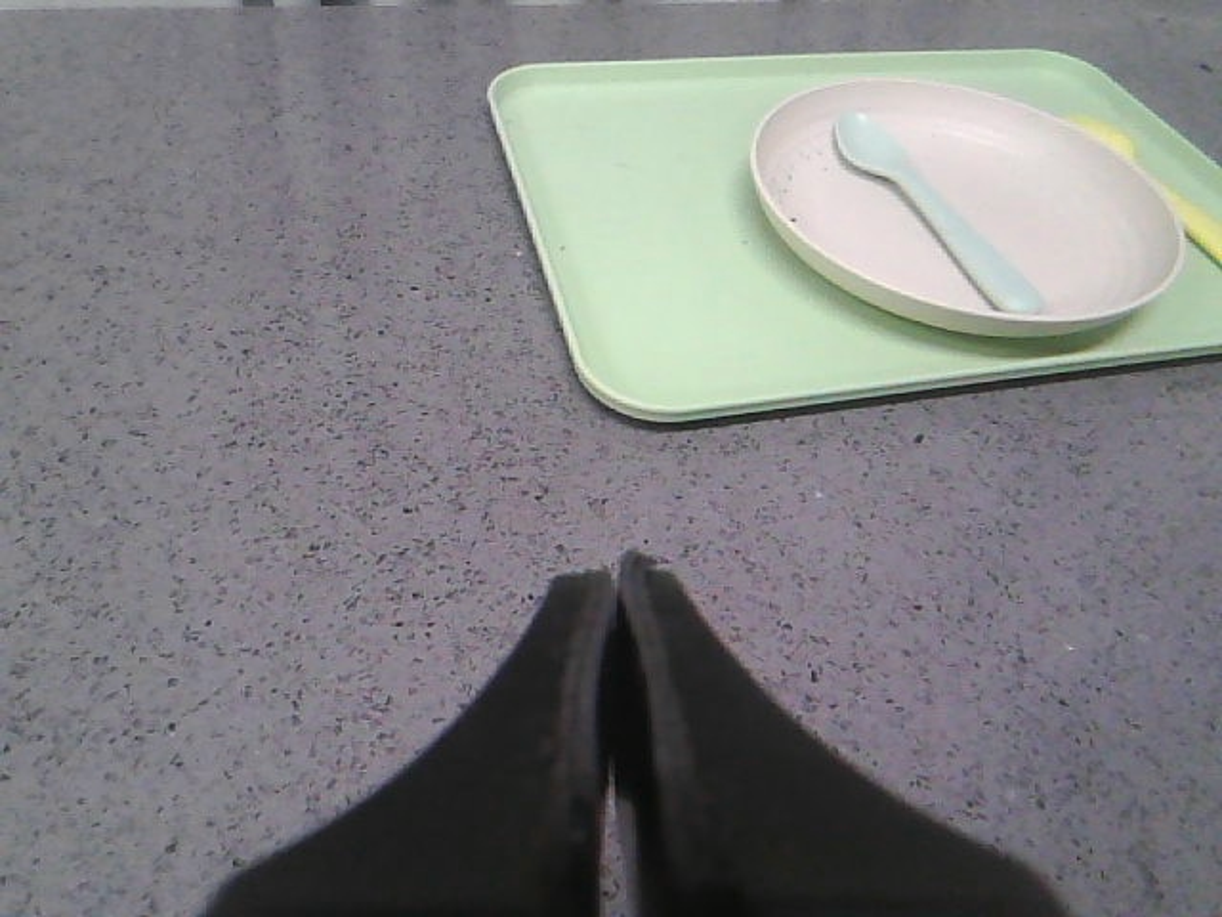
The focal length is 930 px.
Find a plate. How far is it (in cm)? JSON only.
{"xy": [1062, 205], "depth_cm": 47.1}
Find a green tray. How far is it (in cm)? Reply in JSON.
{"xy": [694, 319], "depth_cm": 39.4}
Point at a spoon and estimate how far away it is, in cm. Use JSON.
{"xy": [863, 138], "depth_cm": 48.5}
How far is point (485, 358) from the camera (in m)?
0.368
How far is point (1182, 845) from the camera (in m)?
0.260
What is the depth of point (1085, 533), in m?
0.334
